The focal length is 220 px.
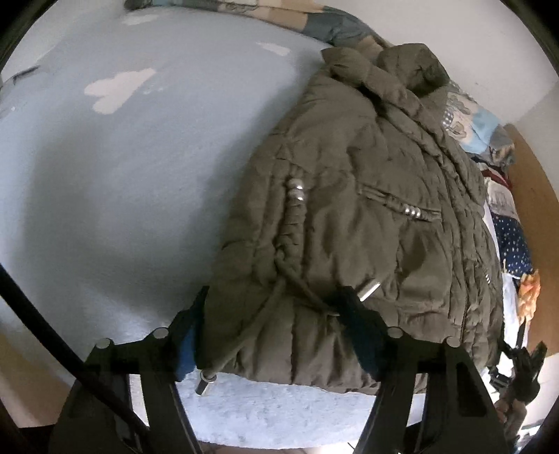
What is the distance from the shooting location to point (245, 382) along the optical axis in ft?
0.388

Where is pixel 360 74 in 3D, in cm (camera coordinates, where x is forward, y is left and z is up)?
(23.4, -11.9, 23.1)

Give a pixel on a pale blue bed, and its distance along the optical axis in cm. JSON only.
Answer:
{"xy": [140, 175], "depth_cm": 13.9}

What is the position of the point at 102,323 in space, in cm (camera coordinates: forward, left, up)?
(9.5, 11.4, -5.8)

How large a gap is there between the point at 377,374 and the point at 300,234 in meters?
0.086

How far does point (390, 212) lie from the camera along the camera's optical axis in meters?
0.170

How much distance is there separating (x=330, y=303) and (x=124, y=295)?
0.127 metres

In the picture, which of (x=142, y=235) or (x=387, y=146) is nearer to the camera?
(x=142, y=235)

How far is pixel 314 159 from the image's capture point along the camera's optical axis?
6.43 inches

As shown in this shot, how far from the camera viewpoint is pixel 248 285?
0.105 m

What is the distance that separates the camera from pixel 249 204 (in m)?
0.127

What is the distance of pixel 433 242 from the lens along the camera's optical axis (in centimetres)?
17.4

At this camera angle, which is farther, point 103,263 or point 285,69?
point 285,69

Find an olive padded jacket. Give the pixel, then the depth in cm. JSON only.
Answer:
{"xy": [367, 196], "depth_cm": 16.5}

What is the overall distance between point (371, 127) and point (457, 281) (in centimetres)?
20.8

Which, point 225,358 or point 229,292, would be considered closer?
point 225,358

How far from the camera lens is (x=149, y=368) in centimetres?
5.1

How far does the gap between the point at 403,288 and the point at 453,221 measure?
16.7 cm

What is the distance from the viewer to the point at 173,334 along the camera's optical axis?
2.77 inches
